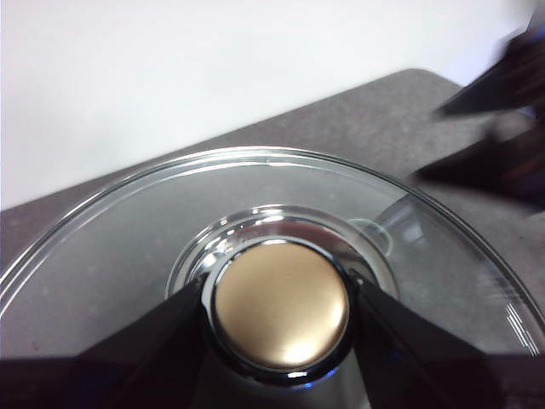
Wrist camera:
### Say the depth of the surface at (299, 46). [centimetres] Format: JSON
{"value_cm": 84.8}

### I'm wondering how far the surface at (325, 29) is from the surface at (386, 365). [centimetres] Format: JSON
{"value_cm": 88.2}

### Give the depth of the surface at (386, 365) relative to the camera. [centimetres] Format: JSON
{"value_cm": 9.9}

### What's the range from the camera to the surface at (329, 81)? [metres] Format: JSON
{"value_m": 0.969}

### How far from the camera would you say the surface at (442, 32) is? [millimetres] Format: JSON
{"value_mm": 1121}

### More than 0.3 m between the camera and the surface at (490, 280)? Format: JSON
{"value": false}

